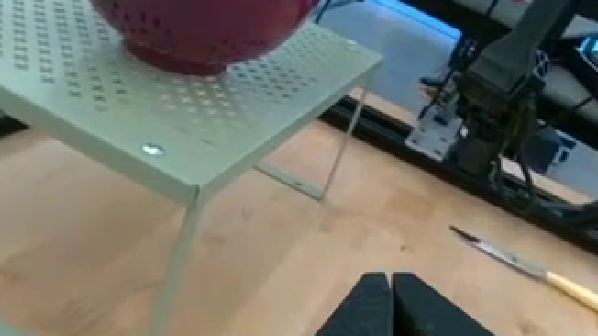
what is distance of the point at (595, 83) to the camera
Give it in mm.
Roughly 1062 mm.
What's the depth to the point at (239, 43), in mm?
Roughly 313 mm.
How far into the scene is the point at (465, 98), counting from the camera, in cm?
Roughly 71.4 cm.
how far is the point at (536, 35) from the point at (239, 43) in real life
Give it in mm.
Roughly 459 mm.
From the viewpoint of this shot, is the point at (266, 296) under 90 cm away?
Yes.
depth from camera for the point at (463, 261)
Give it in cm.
Roughly 56.8 cm.
